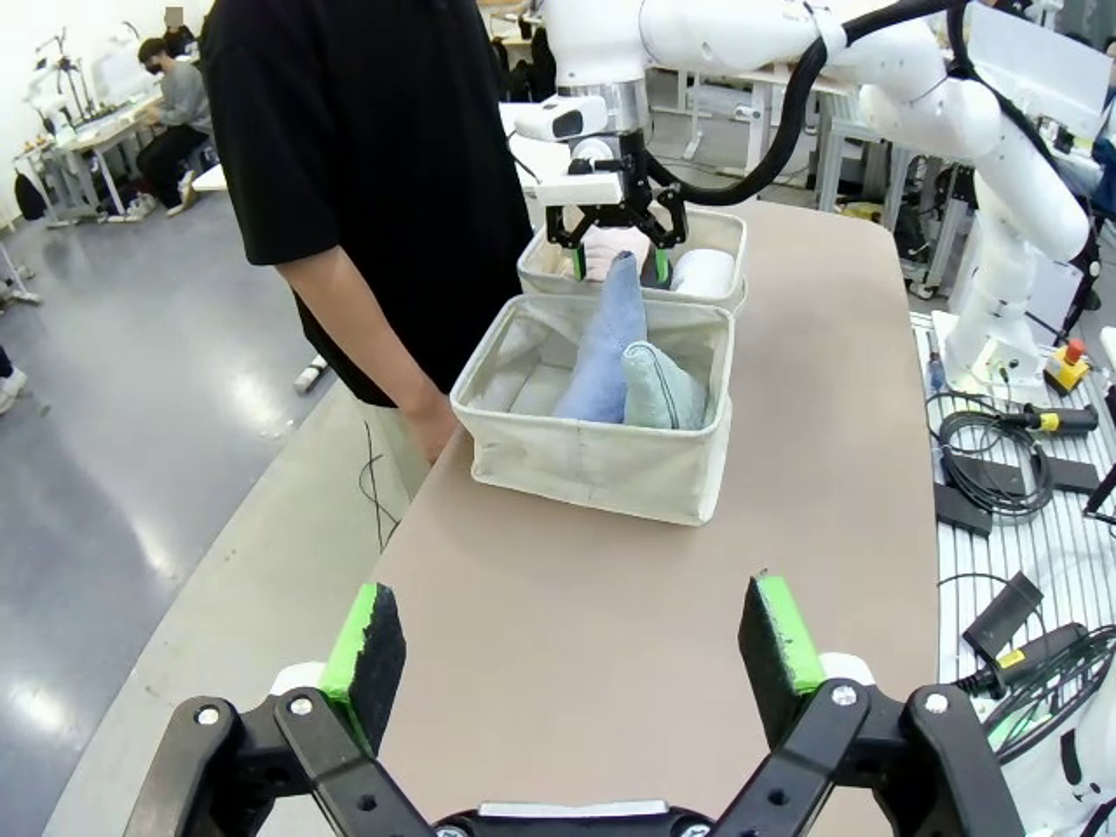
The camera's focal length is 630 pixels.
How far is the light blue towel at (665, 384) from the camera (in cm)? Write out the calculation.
Actual span ≈ 6.9 cm
Opposite edges: (665, 354), (665, 428)
Span in the image = 428 - 354 = 74 px
Depth = focal length * actual span / span in the image = 630 * 6.9 / 74 = 58.7 cm
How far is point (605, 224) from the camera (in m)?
0.63
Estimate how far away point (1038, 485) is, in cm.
79.5
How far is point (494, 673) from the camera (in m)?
0.56
